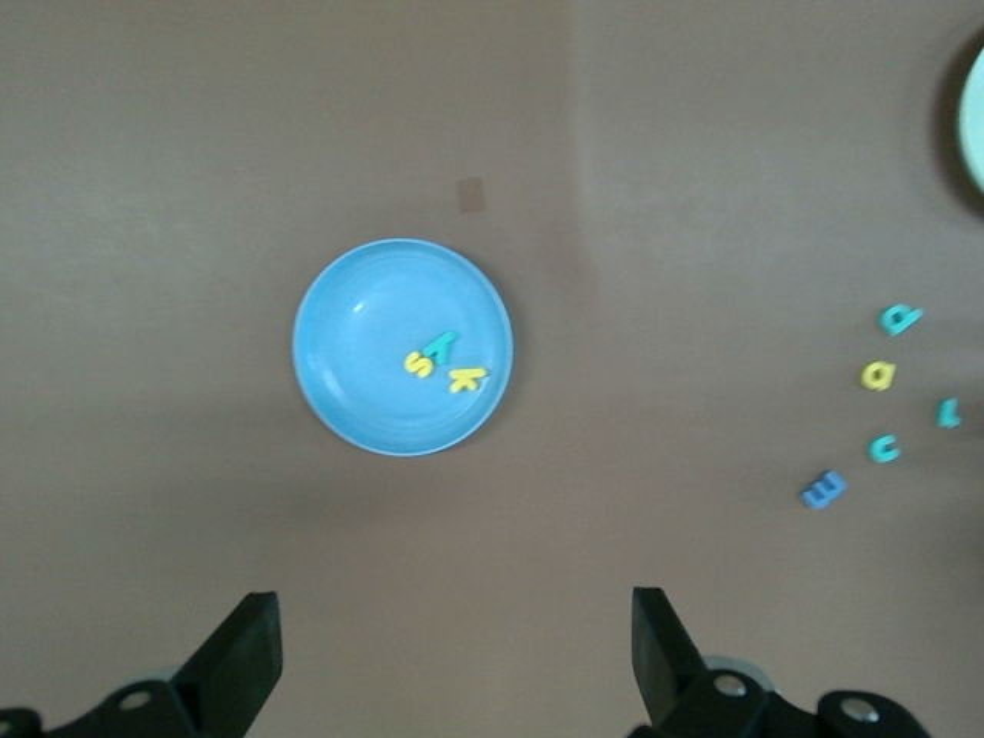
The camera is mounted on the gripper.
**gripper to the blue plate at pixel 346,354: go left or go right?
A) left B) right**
A

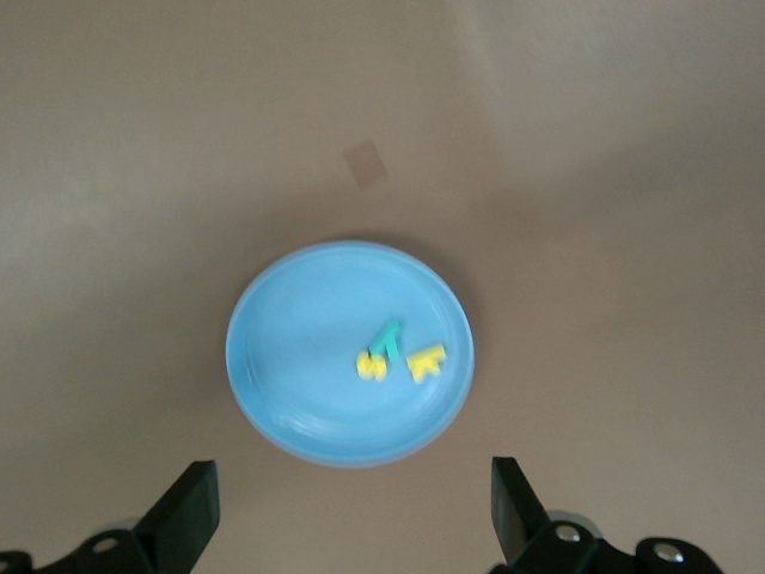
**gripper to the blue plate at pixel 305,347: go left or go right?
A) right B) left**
B

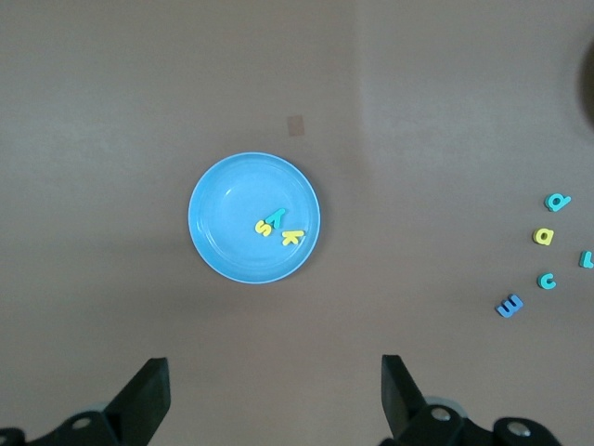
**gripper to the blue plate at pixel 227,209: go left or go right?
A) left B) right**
A

